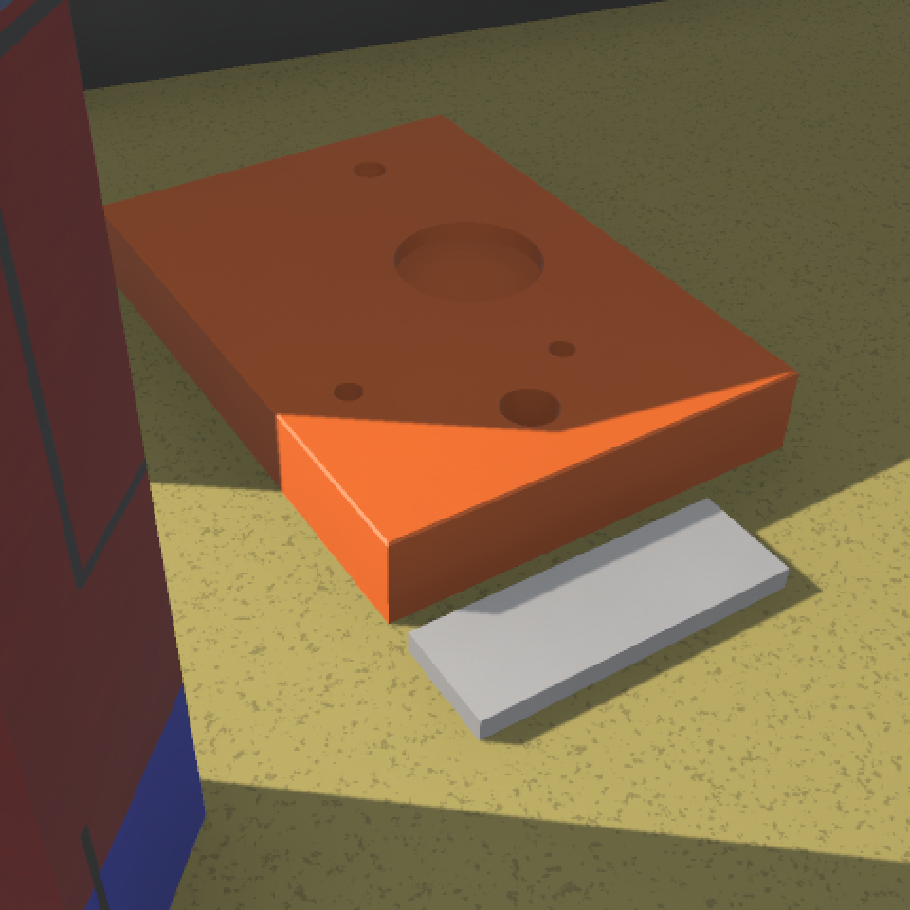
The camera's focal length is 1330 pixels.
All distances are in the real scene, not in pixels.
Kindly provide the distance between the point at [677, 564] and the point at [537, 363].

0.05 m

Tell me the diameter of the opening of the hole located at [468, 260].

0.03 m

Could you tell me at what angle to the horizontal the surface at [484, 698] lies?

0°

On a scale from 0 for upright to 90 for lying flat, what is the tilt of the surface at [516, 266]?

90°

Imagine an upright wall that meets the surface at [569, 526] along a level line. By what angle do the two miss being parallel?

0°

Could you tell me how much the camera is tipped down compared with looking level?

40°

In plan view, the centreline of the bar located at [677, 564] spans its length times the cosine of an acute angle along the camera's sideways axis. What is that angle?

32°

